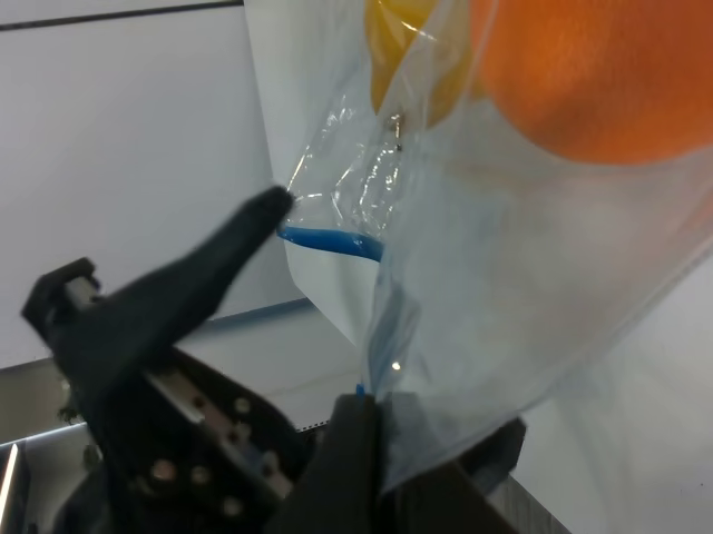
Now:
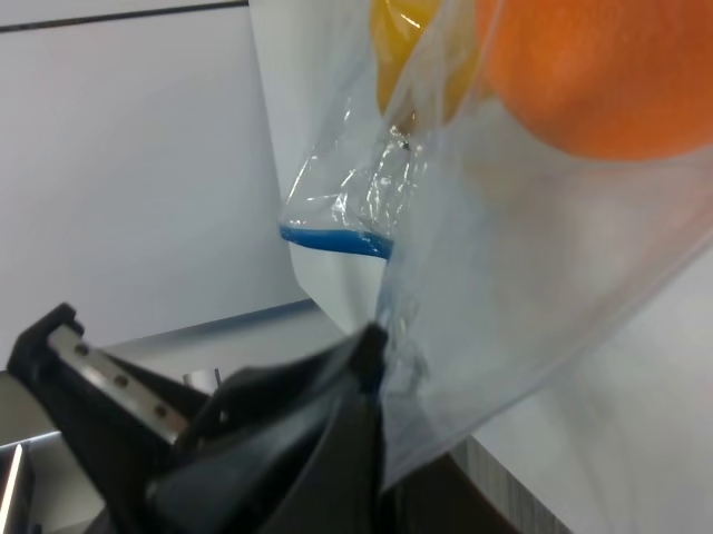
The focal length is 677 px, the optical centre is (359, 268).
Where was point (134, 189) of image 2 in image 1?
[129, 188]
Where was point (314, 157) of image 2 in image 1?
[310, 156]
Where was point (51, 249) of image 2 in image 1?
[46, 249]
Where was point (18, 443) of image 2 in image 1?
[13, 442]
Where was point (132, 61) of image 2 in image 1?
[126, 60]
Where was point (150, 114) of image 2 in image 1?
[145, 113]
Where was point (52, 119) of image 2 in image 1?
[47, 118]
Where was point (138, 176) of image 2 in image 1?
[133, 175]
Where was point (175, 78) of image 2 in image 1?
[170, 77]
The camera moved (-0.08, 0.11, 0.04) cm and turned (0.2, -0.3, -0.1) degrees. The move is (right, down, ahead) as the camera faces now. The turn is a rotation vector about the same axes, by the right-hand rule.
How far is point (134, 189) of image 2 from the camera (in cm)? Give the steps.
In image 1: (129, 188)
Lens distortion: small
With the camera's turn undone = (129, 188) rotated by (-0.2, 0.3, 0.1) degrees = (133, 190)
Shift in x = 133 − 134 = -1 px, too small to triangulate
Depth by eye ≈ 79.6 cm
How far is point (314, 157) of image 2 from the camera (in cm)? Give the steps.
In image 1: (310, 156)
Lens distortion: small
With the camera's turn undone = (310, 156) rotated by (-0.2, 0.3, 0.1) degrees = (314, 158)
Shift in y = 158 − 157 = 1 px, too small to triangulate
Depth by eye ≈ 61.4 cm
